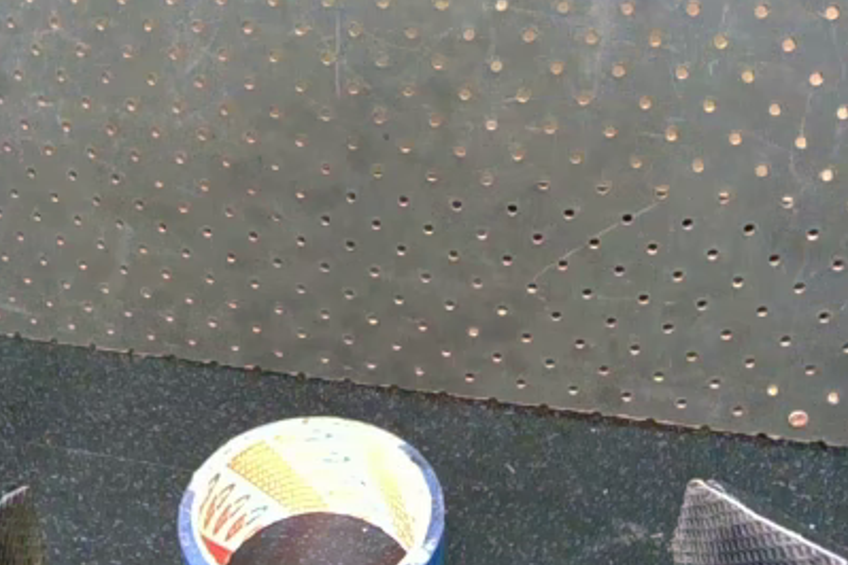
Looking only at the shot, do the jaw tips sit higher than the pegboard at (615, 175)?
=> no
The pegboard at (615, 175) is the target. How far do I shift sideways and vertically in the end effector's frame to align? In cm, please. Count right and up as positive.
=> 11.0, -3.2
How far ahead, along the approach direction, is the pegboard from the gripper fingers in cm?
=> 22.6
